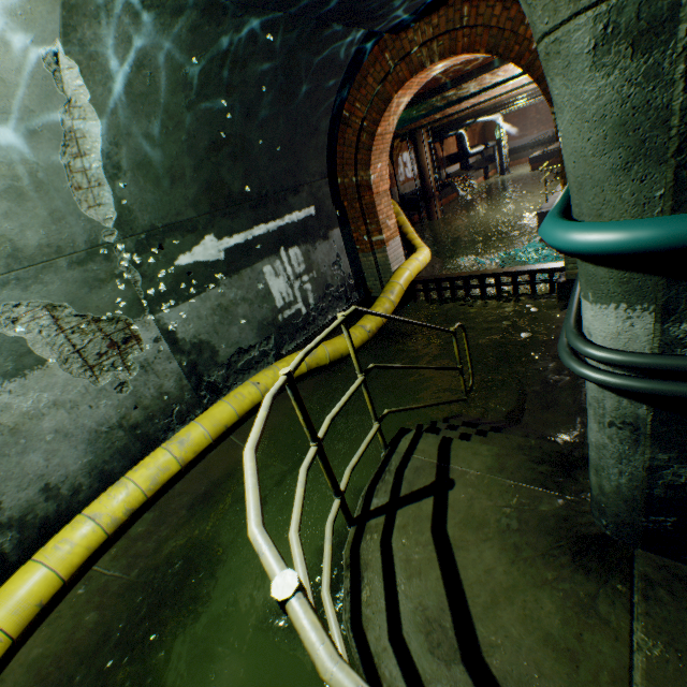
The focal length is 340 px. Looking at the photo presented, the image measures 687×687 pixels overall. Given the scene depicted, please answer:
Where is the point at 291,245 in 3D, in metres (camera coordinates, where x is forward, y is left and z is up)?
(6.16, 0.93, 1.76)

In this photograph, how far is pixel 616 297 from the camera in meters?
1.25

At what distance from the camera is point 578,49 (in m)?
0.96

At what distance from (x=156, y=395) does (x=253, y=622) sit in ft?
9.30

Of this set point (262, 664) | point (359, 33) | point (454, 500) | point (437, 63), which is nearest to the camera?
point (454, 500)

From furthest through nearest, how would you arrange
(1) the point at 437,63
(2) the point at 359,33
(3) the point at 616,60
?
(1) the point at 437,63, (2) the point at 359,33, (3) the point at 616,60

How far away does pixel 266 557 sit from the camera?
2.98 ft

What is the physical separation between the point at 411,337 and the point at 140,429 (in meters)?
4.73

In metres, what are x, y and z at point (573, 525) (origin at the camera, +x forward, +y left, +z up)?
(1.92, -1.29, -1.02)

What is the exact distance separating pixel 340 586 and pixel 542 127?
50.9 meters

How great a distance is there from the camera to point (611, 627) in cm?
151

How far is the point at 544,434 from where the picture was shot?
3.22 metres

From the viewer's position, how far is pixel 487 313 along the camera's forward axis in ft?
22.1

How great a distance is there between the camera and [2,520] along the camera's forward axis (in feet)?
10.4

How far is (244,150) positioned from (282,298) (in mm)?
2312

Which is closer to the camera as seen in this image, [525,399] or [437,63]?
[525,399]

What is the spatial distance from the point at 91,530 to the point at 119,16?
4.62 meters

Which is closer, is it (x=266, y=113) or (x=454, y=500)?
(x=454, y=500)

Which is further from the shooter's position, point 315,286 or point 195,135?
point 315,286

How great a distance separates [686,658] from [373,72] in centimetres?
714

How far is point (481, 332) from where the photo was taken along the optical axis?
6172 mm

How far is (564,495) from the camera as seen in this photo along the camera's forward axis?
2.09m

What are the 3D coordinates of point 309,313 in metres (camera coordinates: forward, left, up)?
(6.61, 0.65, 0.57)
